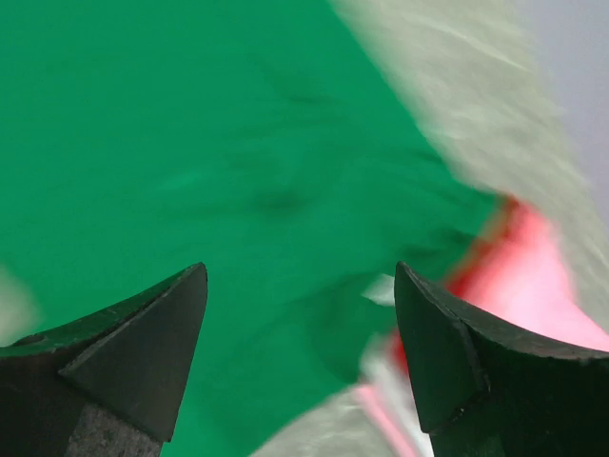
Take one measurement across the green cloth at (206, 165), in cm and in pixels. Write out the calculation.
Real span ~ 35.0 cm
Endpoints: (42, 308), (353, 40)
Span in pixels = sqrt((353 - 42)**2 + (308 - 40)**2) = 411 px
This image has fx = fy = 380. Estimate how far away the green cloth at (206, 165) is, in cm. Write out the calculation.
Distance = focal length * real span / span in pixels = 380 * 35.0 / 411 = 32.4 cm
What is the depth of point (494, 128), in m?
0.391
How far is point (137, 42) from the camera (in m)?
0.296
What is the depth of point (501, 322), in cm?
8.9
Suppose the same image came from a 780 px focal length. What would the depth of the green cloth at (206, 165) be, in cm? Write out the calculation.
Distance = focal length * real span / span in pixels = 780 * 35.0 / 411 = 66.4 cm
